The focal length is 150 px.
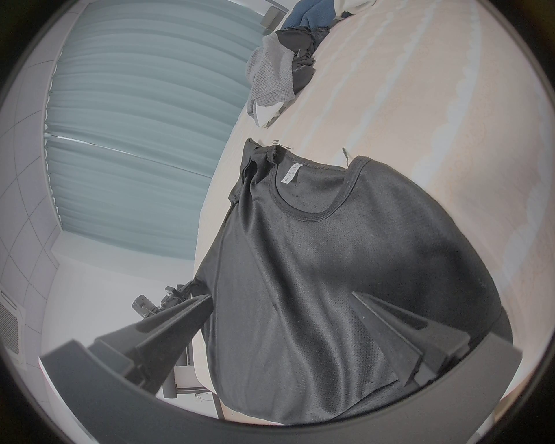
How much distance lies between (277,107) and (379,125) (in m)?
0.229

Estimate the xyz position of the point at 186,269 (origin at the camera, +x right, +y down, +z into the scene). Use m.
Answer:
(-1.537, 0.811, 2.244)

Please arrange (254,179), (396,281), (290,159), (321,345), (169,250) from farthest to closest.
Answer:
(169,250), (254,179), (290,159), (321,345), (396,281)

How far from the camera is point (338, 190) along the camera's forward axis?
127mm

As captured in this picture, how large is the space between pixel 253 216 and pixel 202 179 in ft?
5.212

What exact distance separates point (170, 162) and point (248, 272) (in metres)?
1.643

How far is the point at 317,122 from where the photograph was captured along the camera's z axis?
173 millimetres

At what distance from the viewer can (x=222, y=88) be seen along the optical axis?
99.7 centimetres

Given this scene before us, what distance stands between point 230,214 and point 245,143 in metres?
0.177

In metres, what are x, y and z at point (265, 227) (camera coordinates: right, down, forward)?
(-0.017, 0.007, 0.216)

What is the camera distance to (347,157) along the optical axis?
126mm

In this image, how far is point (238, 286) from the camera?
0.830ft

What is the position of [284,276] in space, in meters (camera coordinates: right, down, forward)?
(0.008, 0.059, 0.158)

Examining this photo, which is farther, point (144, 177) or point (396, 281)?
point (144, 177)

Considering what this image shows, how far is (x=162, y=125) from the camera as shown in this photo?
40.52 inches

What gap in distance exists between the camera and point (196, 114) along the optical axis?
108.3 centimetres

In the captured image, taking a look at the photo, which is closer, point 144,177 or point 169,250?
point 144,177

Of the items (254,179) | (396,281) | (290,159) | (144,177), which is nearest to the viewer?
(396,281)

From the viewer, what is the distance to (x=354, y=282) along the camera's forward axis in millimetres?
95

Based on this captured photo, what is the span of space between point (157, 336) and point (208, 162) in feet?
5.528

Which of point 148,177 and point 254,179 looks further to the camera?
point 148,177

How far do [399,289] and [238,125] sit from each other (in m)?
0.983

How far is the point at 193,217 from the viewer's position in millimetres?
1827
